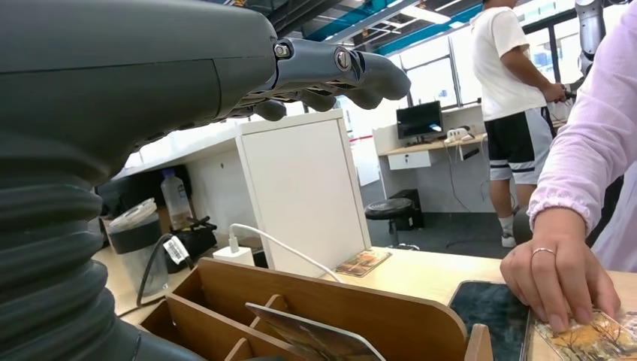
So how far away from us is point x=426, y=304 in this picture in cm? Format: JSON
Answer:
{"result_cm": 11.8}
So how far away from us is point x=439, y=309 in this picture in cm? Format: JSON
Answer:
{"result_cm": 11.5}
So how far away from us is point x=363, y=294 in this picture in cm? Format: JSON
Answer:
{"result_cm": 13.8}
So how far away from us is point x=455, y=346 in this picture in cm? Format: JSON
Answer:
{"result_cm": 11.4}
